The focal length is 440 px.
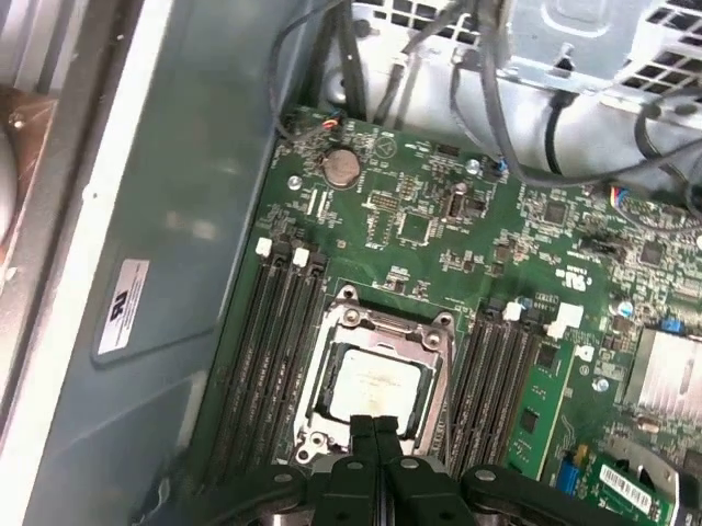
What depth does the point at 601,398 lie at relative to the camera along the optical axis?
24.0 centimetres

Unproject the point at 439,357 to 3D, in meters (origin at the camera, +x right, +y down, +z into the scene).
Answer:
(0.050, 0.049, 0.239)

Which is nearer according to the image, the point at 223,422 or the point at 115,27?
the point at 115,27

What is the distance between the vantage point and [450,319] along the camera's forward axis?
0.796 ft

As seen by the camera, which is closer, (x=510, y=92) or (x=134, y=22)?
(x=134, y=22)

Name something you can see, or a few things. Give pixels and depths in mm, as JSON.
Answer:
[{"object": "cpu cover", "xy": [386, 320], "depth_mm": 238}]

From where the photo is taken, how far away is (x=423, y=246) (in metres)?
0.244

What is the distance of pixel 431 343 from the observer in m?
0.236

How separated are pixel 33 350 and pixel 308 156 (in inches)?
7.02

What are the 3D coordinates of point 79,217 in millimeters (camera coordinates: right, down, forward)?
(-61, -11, 97)

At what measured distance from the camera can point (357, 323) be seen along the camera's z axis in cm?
23.8

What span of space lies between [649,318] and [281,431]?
0.706 feet

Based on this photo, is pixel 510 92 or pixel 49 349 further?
pixel 510 92

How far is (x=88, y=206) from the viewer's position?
3.83 inches

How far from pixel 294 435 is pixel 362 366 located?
0.056 meters

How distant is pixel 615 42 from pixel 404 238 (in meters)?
0.128

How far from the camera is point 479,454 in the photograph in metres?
0.239

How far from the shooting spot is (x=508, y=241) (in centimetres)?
24.3
